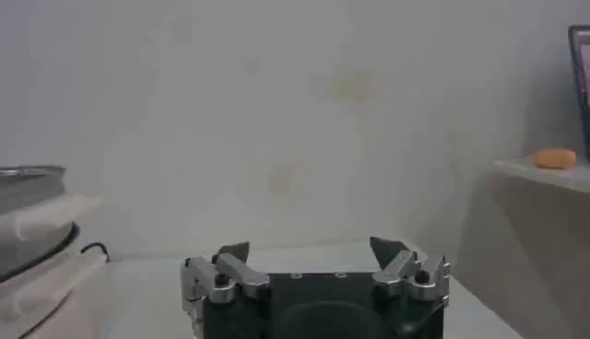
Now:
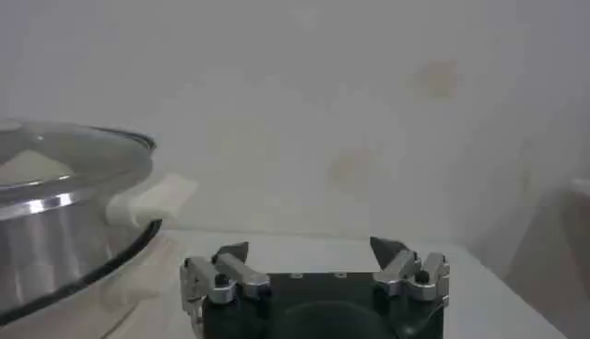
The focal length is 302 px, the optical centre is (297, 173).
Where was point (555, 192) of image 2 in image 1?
[484, 175]
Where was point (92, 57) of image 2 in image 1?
[31, 104]
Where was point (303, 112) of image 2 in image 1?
[235, 131]
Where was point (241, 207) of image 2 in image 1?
[191, 228]
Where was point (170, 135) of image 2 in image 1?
[113, 168]
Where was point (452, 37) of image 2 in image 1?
[359, 47]
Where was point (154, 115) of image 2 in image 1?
[96, 151]
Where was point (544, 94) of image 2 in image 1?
[453, 87]
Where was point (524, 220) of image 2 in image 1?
[461, 206]
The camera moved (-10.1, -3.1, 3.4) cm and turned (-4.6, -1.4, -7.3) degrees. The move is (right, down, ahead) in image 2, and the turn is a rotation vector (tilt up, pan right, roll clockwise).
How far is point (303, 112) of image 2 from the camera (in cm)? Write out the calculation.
Same point in image 1: (235, 131)
Lens distortion: small
With the camera's turn undone = (235, 131) rotated by (4.6, 1.4, 7.3) degrees = (249, 99)
Parallax in x = 249 − 303 = -54 px
Pixels from centre = 249 − 297 = -48 px
Depth = (focal length × move right − pixels from centre × move ahead) / parallax = (302 × (-10.1) − (-48) × 3.4) / (-54) = (-3050.2 − (-163.2)) / (-54) = -2887 / (-54) = 53.5 cm
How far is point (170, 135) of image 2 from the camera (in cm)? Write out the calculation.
Same point in image 1: (113, 168)
Lens distortion: small
With the camera's turn undone = (113, 168) rotated by (4.6, 1.4, 7.3) degrees = (125, 121)
Parallax in x = 125 − 170 = -45 px
Pixels from centre = 125 − 297 = -172 px
Depth = (focal length × move right − pixels from centre × move ahead) / parallax = (302 × (-10.1) − (-172) × 3.4) / (-45) = (-3050.2 − (-584.8)) / (-45) = -2465.4 / (-45) = 54.8 cm
